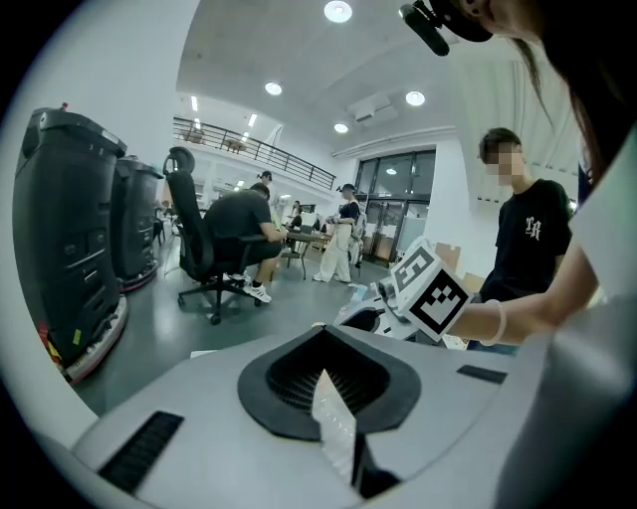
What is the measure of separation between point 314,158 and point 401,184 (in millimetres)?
3757

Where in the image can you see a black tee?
(531, 239)

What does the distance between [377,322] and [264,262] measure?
1.106 metres

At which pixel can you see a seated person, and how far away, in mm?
(233, 224), 918 mm

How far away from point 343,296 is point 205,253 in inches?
63.73

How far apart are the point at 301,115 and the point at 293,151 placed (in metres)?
1.447

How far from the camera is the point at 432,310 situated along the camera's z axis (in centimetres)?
11.5

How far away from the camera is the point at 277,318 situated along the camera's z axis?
3.768 feet

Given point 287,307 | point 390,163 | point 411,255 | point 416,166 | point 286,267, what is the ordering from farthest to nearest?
point 390,163, point 416,166, point 286,267, point 287,307, point 411,255

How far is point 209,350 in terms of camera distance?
25.73 inches

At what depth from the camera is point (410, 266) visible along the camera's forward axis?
16.0 centimetres

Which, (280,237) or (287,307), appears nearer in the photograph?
(280,237)

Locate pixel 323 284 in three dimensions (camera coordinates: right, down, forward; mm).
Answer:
(57, 474, 2167)

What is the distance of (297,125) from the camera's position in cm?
496.9

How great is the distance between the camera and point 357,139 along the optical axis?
5.260m

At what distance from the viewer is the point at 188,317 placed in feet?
2.650

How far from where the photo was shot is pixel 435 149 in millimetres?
3649

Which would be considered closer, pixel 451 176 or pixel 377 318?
pixel 377 318

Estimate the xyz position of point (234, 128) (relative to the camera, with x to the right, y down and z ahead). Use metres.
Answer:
(-3.292, -4.776, 4.340)
